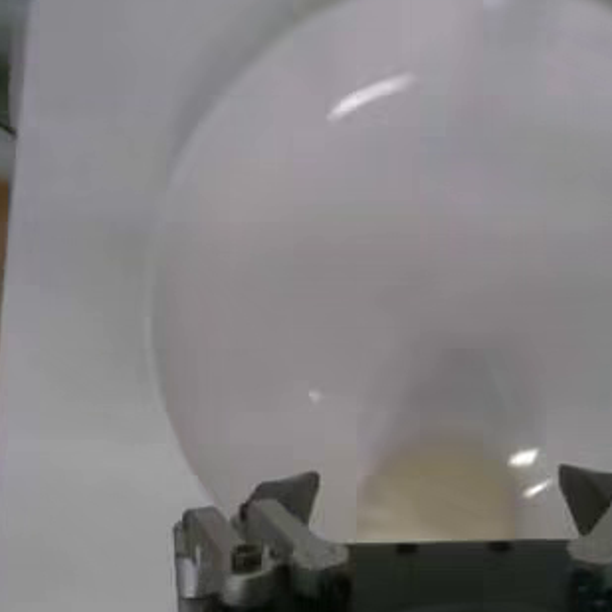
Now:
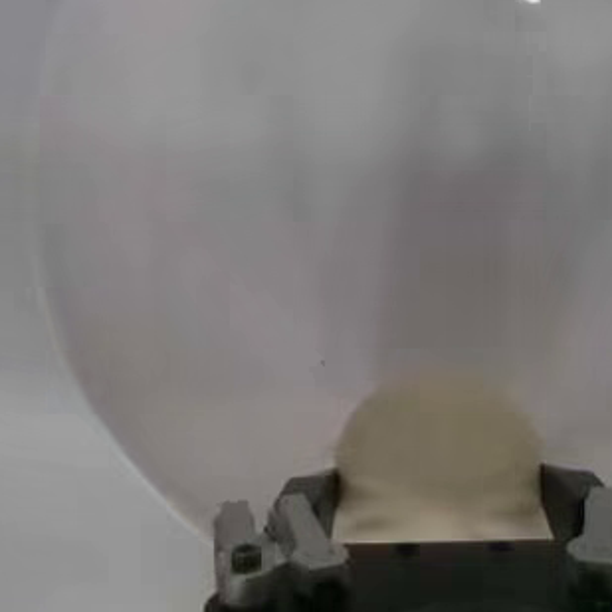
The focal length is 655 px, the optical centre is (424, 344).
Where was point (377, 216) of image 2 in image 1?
[407, 314]
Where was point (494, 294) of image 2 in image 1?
[497, 381]
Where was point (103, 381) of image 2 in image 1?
[187, 432]
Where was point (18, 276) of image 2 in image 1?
[125, 343]
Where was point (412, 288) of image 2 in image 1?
[432, 372]
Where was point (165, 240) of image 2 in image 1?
[241, 324]
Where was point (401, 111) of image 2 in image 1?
[431, 234]
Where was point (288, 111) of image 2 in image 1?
[343, 230]
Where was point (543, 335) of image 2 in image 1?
[535, 417]
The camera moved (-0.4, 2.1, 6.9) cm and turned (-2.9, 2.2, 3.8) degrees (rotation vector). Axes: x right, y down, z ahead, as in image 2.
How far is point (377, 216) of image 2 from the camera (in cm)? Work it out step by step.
Match in image 1: (407, 314)
Lens distortion: small
Without the rotation = (407, 314) rotated by (2.9, -2.2, -3.8) degrees = (379, 283)
Disparity in y = 283 − 216 = 67 px
Pixels from centre = 283 − 344 = -61 px
Depth = (focal length × move down − pixels from centre × move ahead) / disparity = (655 × 2.1 − (-61) × 6.9) / 67 = (1375.5 − (-420.9)) / 67 = 1796.4 / 67 = 26.8 cm
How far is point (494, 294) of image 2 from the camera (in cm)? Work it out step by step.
Match in image 1: (497, 381)
Lens distortion: small
Without the rotation = (497, 381) rotated by (2.9, -2.2, -3.8) degrees = (473, 344)
Disparity in y = 344 − 294 = 50 px
Pixels from centre = 344 − 344 = 0 px
Depth = (focal length × move down − pixels from centre × move ahead) / disparity = (655 × 2.1 − 0 × 6.9) / 50 = (1375.5 − 0) / 50 = 1375.5 / 50 = 27.5 cm
